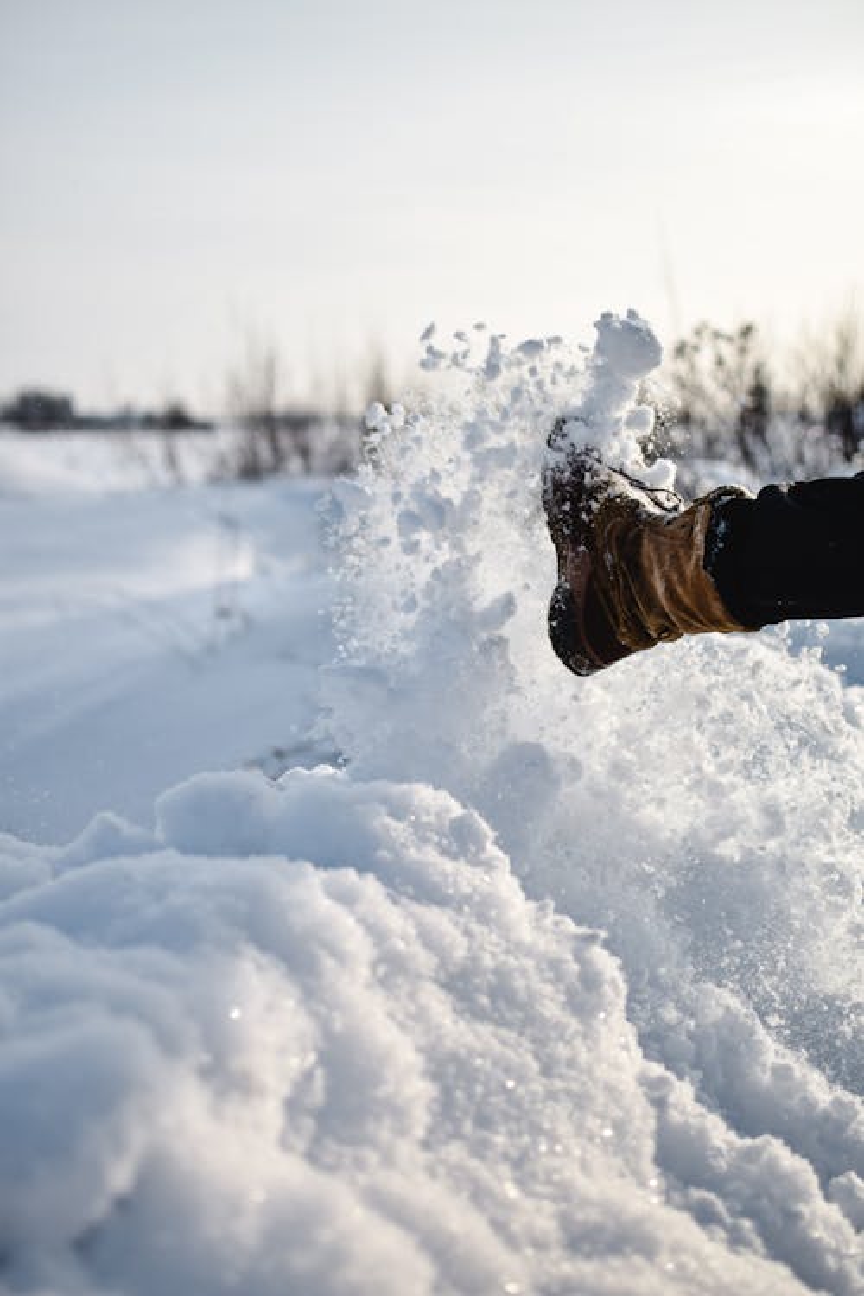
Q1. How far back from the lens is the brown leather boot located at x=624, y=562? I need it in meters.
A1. Approximately 1.44 metres.

